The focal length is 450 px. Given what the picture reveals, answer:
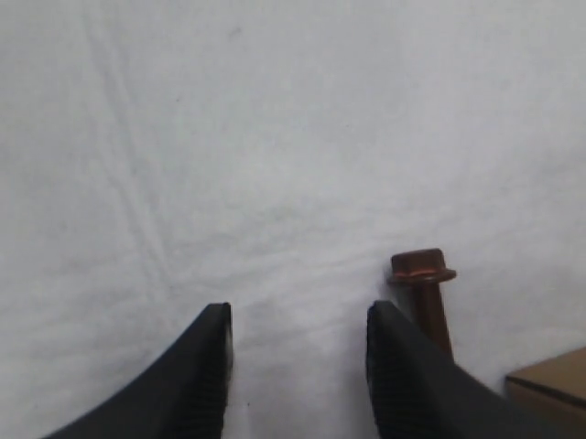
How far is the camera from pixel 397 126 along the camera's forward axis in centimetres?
15.3

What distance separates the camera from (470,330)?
0.469 feet

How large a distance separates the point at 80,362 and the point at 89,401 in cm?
1.2

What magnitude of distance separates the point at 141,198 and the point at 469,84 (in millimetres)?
117

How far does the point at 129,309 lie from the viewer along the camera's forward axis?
0.451 ft

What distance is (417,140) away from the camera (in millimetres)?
153

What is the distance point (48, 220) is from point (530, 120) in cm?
16.2

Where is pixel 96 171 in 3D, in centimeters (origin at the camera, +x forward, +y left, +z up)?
(14.4, 6.3, 0.9)

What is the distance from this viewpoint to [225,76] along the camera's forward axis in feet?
0.500

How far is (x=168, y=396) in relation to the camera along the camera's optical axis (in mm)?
73

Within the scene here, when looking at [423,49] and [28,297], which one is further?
[423,49]

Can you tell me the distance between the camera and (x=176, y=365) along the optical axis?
0.273 ft

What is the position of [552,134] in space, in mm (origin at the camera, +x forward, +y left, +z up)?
(156, -89, 23)

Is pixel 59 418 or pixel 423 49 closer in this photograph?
pixel 59 418

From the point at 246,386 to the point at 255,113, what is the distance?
0.086 meters

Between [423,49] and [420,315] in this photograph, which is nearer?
[420,315]

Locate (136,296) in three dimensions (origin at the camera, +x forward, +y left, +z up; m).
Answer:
(0.138, 0.049, -0.030)

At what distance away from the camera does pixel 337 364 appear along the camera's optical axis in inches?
5.46

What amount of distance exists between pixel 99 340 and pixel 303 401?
6.4cm

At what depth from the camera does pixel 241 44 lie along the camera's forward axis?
0.507 feet

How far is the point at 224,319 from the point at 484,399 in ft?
0.200
